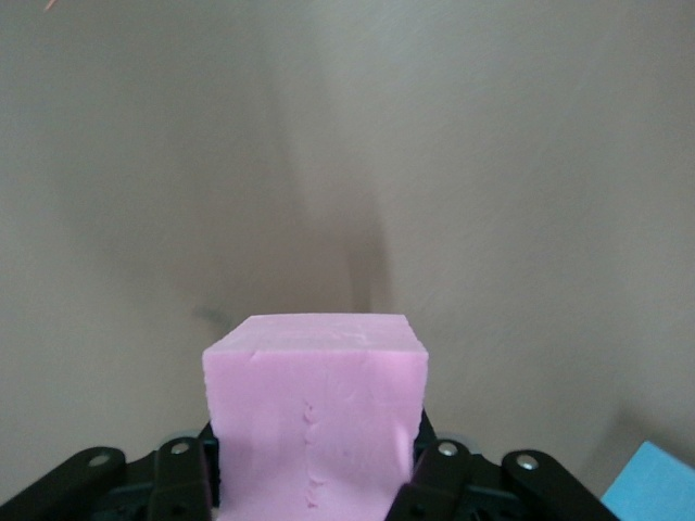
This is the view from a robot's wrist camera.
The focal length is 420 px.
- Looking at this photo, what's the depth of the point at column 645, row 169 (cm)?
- It's roughly 20.2 centimeters from the lens.
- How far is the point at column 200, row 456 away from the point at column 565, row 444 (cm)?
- Somewhere around 19.2 centimeters.
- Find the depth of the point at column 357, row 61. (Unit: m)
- Roughly 0.195 meters from the viewpoint.
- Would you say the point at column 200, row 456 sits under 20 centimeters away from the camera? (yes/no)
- Yes
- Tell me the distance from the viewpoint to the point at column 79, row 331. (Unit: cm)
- Roughly 21.1 centimeters.
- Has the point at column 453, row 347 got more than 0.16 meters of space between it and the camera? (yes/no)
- Yes
